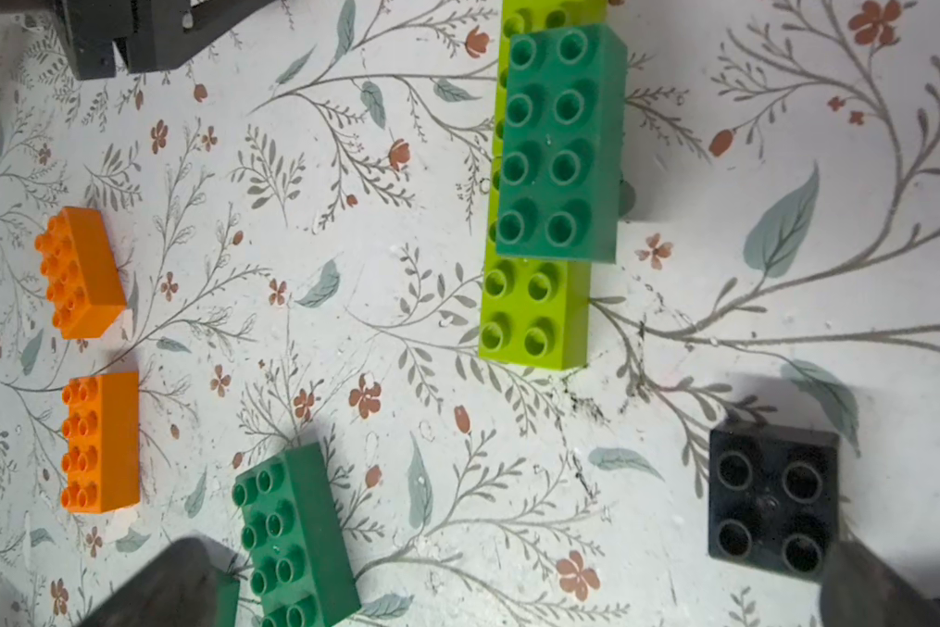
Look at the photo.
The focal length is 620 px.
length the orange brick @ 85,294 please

7.1 centimeters

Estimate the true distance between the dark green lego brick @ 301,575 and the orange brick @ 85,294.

19.9 centimeters

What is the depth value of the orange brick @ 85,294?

33.5 centimeters

